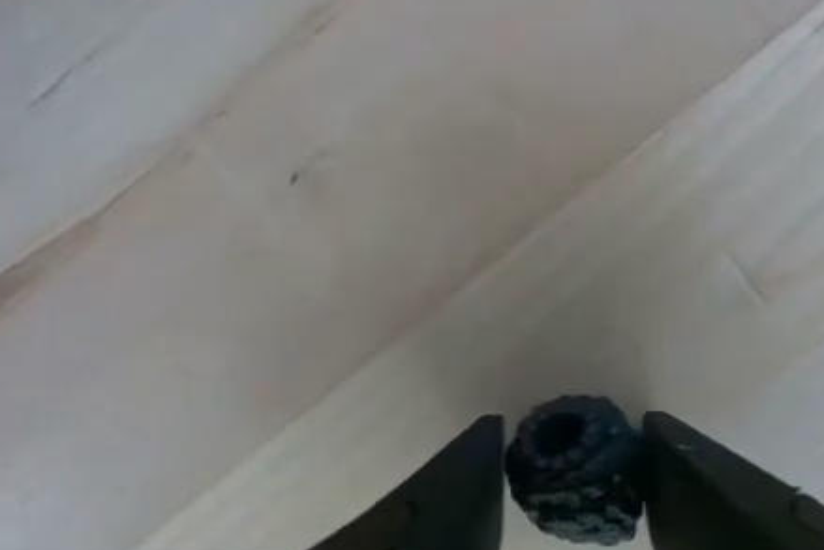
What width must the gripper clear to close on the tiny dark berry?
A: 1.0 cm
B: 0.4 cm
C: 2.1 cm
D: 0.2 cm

C: 2.1 cm

